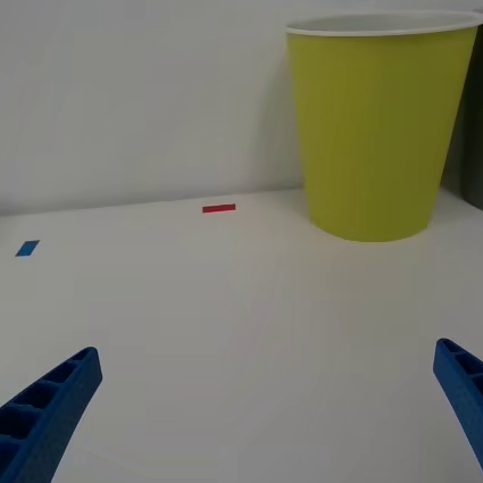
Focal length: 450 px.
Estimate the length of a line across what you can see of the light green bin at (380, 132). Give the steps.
Actual size ≈ 28.3 cm
Opposite edges: (385, 12), (396, 239)
Apparent size = √((396 − 385)² + (239 − 12)²) = 227 px
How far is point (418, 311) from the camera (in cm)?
41.1
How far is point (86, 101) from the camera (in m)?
0.581
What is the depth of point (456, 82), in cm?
44.4
